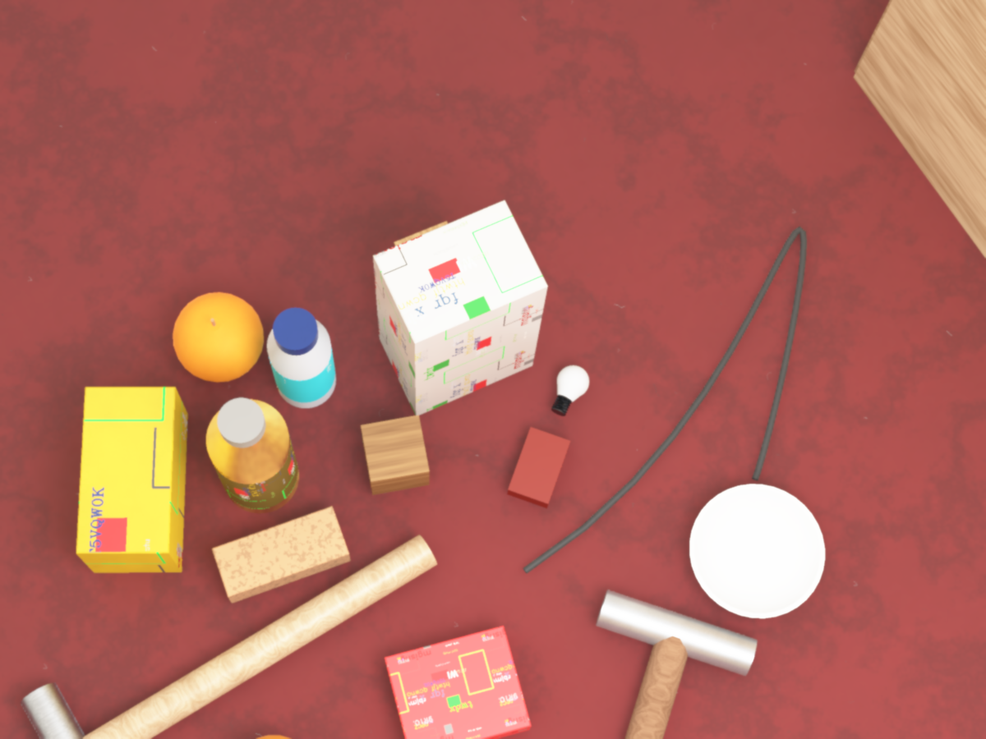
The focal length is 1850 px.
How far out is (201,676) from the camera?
1.271 meters

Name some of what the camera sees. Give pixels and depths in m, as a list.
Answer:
- block (538, 467): 1.331 m
- box (459, 689): 1.272 m

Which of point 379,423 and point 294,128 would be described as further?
point 294,128

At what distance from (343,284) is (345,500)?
0.542 ft

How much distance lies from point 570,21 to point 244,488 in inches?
18.31

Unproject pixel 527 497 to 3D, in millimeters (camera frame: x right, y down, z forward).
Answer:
(24, 92, 1327)

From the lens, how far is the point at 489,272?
1.199 m

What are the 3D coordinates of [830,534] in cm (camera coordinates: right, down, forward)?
(24.4, 11.9, 134.0)

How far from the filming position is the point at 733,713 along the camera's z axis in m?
1.301

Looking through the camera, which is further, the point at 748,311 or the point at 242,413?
the point at 748,311

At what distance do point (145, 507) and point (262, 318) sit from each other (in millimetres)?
188

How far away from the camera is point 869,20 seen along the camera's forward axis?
146.1cm

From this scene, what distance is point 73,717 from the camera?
4.163 ft

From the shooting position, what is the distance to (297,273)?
1.384 m

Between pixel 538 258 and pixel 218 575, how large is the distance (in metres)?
0.334

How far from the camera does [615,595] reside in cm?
129.9

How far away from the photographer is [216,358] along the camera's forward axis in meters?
1.308

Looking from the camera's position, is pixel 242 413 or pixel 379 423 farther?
pixel 379 423
